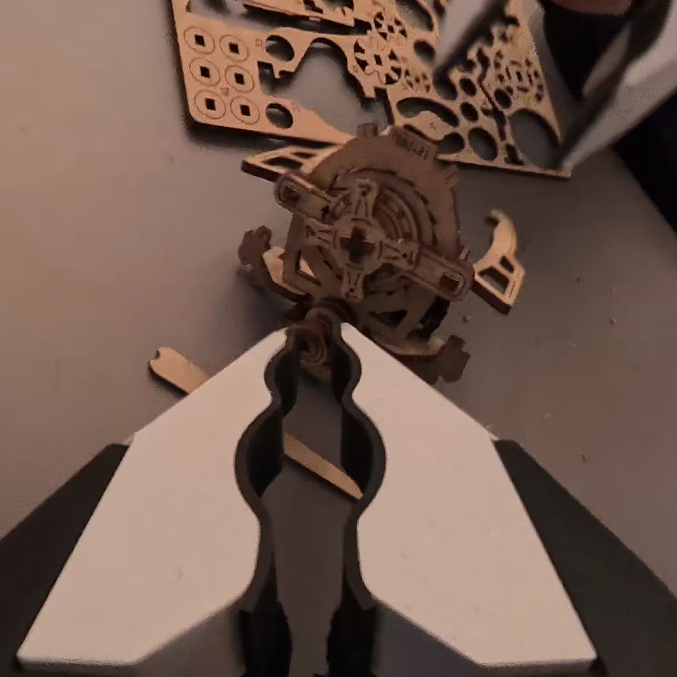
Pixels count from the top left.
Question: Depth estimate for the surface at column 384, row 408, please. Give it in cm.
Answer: approx. 10 centimeters

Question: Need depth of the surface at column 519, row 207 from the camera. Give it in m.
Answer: approx. 0.26 meters

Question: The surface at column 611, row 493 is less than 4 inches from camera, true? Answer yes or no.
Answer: no

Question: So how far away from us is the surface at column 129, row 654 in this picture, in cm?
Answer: approx. 6 centimeters

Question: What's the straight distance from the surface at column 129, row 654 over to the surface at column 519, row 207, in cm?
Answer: approx. 24 centimeters

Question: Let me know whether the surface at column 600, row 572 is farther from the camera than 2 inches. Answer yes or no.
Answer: yes

